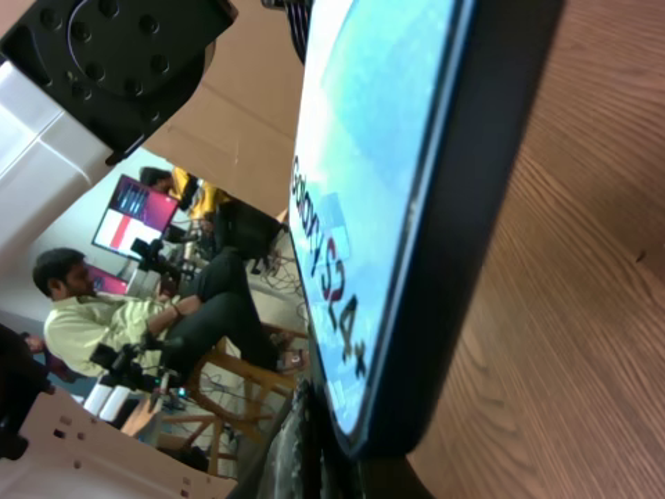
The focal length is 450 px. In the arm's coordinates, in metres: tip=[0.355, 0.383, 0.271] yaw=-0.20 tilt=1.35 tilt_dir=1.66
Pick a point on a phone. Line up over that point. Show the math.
Phone: at (419, 137)
Where the gripper would land: right of the image
Gap right in the image ≈ 0.061 m (measured parallel to the ground, though from here the point appears left of the landing spot)
Gap up in the image ≈ -0.010 m
Image right, in the arm's axes = (cos(yaw), sin(yaw)) = (cos(-0.20), sin(-0.20)) = (0.980, -0.199)
Image up, in the arm's axes = (-sin(yaw), cos(yaw)) = (0.199, 0.980)
Move = gap right × image right + gap up × image up = 0.061 × (0.980, -0.199) + (-0.010) × (0.199, 0.980) = (0.058, -0.022) m
New position = tip + move = (0.355, 0.383) + (0.058, -0.022) = (0.413, 0.361) m
Distance to move = √(0.058² + (-0.022)²) = 0.062 m
Lined up already (within 0.02 m)? 0.062 ≥ 0.02, so no
